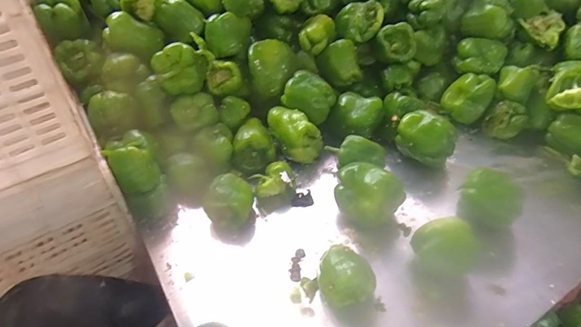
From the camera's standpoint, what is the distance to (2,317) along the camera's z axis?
41.0cm

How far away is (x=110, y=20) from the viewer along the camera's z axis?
66.2cm

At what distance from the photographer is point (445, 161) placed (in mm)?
698

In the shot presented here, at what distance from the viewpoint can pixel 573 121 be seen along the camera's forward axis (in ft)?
2.27

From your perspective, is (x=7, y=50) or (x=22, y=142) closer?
(x=7, y=50)

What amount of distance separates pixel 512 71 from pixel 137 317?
79.8 centimetres

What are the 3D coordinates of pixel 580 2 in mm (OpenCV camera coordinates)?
(614, -340, 790)

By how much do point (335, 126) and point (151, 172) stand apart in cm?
36.3

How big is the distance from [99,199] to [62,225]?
61 mm

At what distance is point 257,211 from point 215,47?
32.9cm

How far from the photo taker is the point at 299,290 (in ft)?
1.75

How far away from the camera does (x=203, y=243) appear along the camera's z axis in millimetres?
592

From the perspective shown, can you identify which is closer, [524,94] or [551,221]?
[551,221]

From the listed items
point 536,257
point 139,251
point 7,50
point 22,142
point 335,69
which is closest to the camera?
point 7,50

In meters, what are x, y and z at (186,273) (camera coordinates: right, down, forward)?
(-0.153, 0.161, 0.549)

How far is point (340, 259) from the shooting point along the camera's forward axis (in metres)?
0.50

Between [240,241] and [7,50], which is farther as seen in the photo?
[240,241]

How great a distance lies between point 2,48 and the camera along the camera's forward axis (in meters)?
0.41

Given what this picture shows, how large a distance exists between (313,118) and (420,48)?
288 mm

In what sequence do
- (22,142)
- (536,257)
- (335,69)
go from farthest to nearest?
(335,69)
(536,257)
(22,142)

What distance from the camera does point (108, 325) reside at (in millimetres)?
498

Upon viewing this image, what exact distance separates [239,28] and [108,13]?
0.791ft

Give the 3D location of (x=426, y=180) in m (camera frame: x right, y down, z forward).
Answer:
(0.253, 0.032, 0.694)
